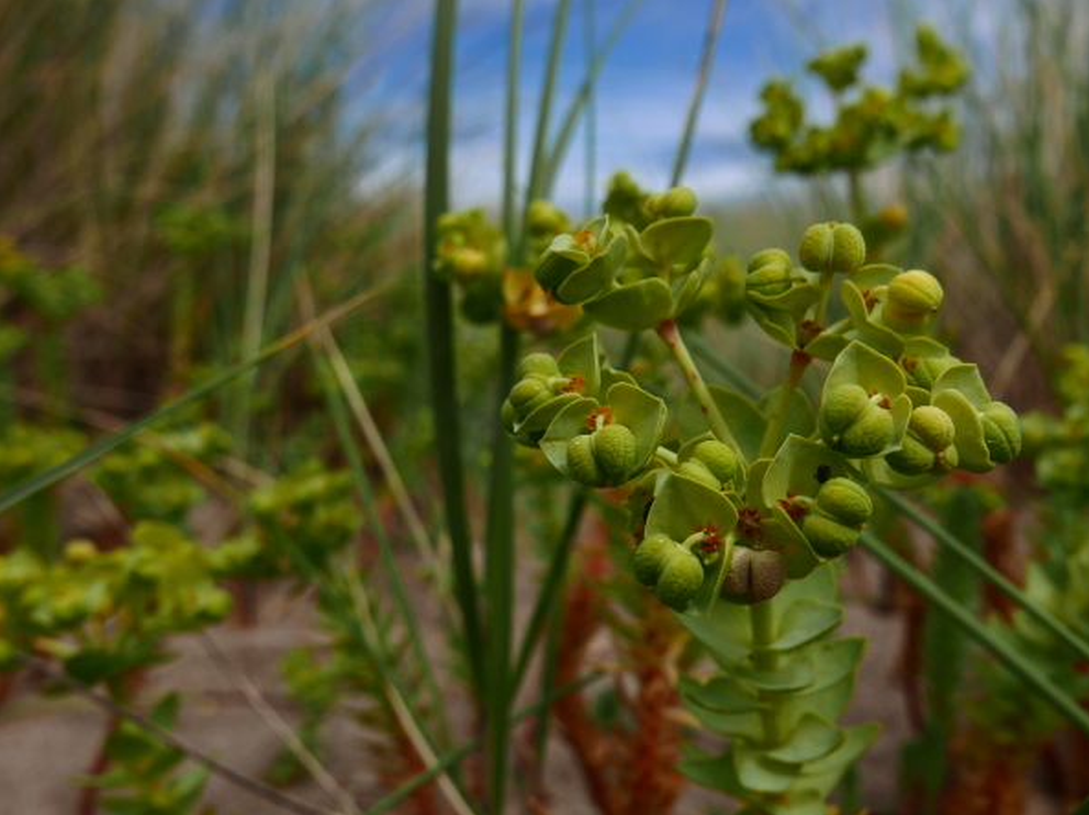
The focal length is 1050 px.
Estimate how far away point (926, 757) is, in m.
0.349
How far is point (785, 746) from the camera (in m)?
0.194
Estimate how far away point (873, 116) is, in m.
0.343
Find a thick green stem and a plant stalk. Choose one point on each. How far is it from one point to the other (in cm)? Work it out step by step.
Thick green stem: at (764, 661), depth ≈ 18.3 cm
Plant stalk: at (696, 384), depth ≈ 16.2 cm
Gap across the image ≈ 4.8 cm
Depth gap = 18.3 - 16.2 = 2.1 cm
Total distance = sqrt(gap across the image^2 + depth gap^2) = sqrt(4.8^2 + 2.1^2) = 5.2 cm
